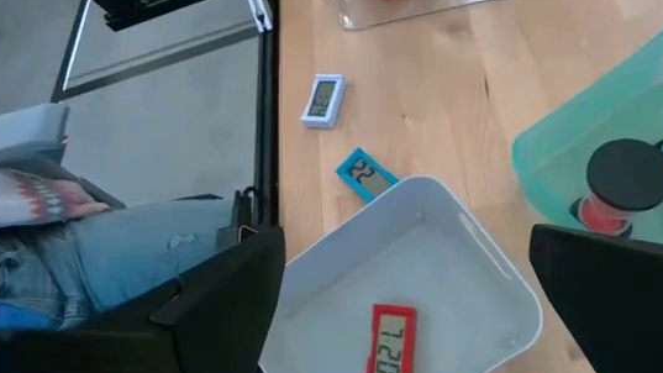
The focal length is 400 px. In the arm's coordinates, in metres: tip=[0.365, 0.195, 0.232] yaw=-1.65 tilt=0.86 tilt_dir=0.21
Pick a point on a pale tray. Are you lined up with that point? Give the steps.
Pale tray: at (475, 234)
Where the gripper would land if lowered vertically: (481, 328)
Gap right in the image: about 0.006 m
Gap up in the image: about 0.061 m
Image right, in the arm's axes = (cos(yaw), sin(yaw)) = (cos(-1.65), sin(-1.65)) = (-0.079, -0.997)
Image up, in the arm's axes = (-sin(yaw), cos(yaw)) = (0.997, -0.079)
Move = gap right * image right + gap up * image up = 0.006 * (-0.079, -0.997) + 0.061 * (0.997, -0.079) = (0.060, -0.011) m
New position = tip + move = (0.365, 0.195) + (0.060, -0.011) = (0.425, 0.184) m
Distance to move = sqrt(0.060^2 + (-0.011)^2) = 0.061 m
Lined up (within 0.02 m)? 0.061 >= 0.02, so no
